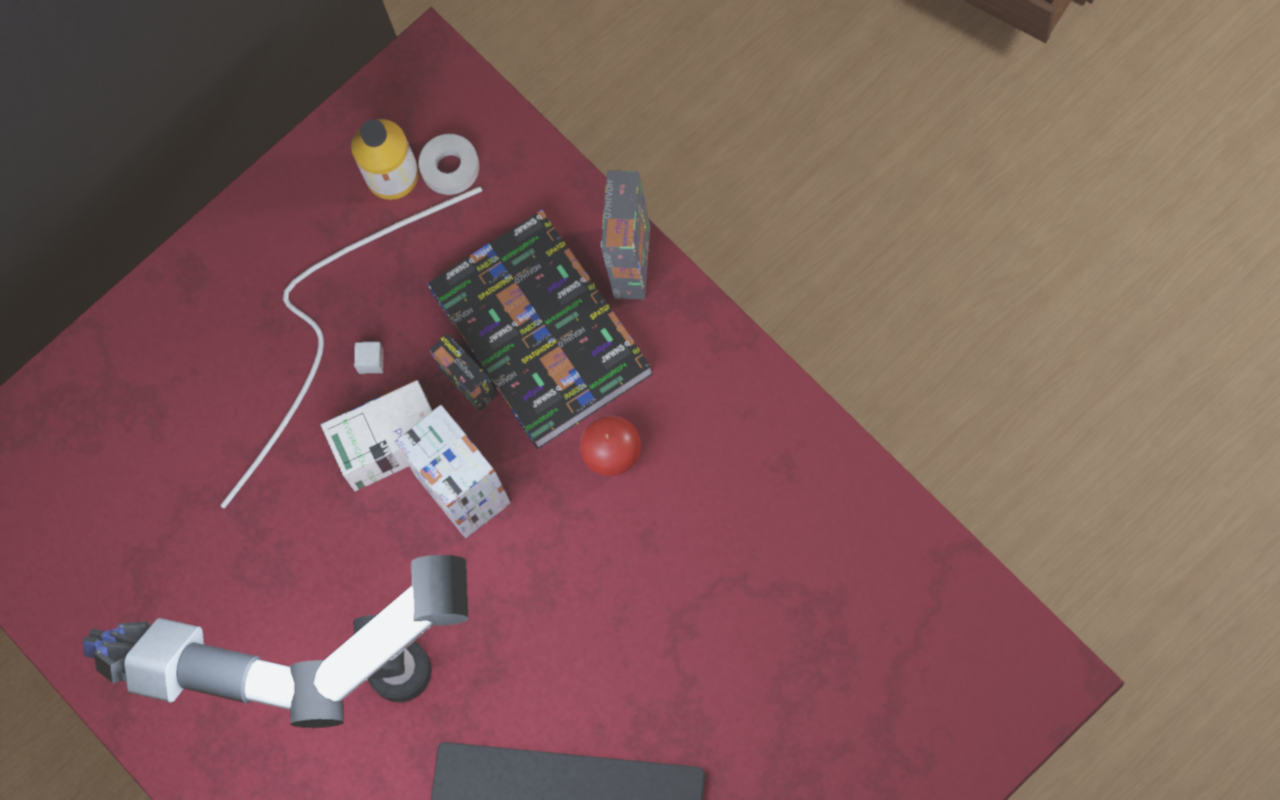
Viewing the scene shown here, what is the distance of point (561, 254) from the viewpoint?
308.4 centimetres

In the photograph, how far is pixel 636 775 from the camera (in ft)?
9.578

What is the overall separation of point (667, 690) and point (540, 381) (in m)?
0.389

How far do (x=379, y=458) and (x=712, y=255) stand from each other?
1071 mm

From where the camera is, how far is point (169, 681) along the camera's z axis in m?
2.677

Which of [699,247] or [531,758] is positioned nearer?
[531,758]

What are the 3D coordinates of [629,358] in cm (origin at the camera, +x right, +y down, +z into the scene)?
(-1.2, -4.8, 304.1)

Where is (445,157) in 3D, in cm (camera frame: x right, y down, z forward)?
(-23.6, -29.4, 316.3)

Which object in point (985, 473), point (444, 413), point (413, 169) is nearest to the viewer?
point (444, 413)

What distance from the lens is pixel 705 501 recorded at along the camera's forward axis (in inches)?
118.74

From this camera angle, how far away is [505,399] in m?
3.039

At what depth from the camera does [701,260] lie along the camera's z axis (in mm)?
3931

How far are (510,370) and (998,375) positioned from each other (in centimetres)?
104.8

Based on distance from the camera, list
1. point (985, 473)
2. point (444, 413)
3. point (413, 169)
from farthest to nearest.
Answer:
point (985, 473), point (413, 169), point (444, 413)

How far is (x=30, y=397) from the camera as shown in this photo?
10.218 feet

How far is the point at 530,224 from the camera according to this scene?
10.163 feet

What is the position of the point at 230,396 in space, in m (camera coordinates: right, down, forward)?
(-0.486, -0.004, 3.096)

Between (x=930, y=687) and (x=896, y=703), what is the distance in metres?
0.042

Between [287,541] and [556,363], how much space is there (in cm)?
37.6

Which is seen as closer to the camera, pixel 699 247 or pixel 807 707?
pixel 807 707

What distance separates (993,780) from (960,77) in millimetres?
1422

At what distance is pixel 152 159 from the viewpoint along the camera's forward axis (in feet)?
11.021

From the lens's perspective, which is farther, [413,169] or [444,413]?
[413,169]
